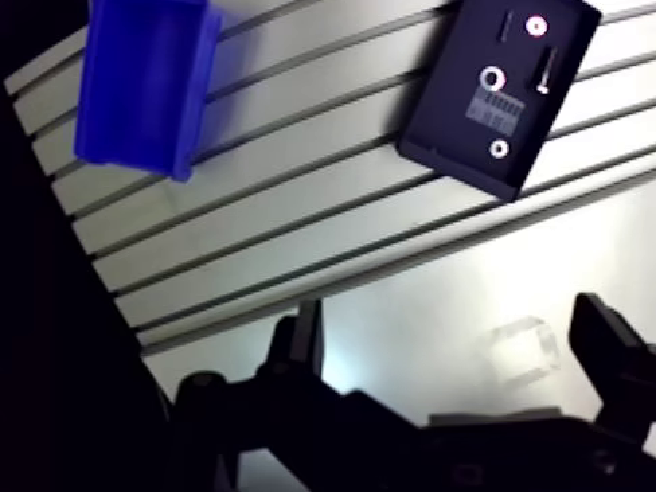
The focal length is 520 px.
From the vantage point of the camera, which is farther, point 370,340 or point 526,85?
point 370,340

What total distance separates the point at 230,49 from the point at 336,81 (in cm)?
10.5

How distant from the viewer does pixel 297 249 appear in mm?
529

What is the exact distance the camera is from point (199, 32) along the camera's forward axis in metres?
0.375

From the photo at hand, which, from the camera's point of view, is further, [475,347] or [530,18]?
[475,347]

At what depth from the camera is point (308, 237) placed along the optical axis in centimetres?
52.4

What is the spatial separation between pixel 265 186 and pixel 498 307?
0.915 feet

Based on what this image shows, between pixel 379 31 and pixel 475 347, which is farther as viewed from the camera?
pixel 475 347

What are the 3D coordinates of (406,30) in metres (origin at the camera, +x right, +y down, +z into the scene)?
(0.070, -0.198, 0.440)

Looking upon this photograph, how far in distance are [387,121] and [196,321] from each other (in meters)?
0.303

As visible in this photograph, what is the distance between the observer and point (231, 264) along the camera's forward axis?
538mm

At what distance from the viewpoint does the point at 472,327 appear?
0.549 metres

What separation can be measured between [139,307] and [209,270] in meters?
0.102

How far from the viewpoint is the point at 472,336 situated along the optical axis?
0.555 m

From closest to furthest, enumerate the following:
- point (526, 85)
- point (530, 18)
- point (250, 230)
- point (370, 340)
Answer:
point (530, 18) < point (526, 85) < point (250, 230) < point (370, 340)

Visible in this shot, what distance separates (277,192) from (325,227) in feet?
0.197

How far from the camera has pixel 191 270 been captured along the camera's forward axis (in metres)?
0.541

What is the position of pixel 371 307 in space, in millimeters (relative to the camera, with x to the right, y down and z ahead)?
(46, 65, 543)

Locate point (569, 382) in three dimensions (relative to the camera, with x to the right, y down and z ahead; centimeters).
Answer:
(30.1, 17.2, 58.2)

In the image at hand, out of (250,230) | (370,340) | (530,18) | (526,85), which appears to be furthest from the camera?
(370,340)

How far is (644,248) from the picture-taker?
50.5 centimetres

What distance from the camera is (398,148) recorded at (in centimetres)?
45.6

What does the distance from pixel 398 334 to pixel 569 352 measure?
21.6 centimetres
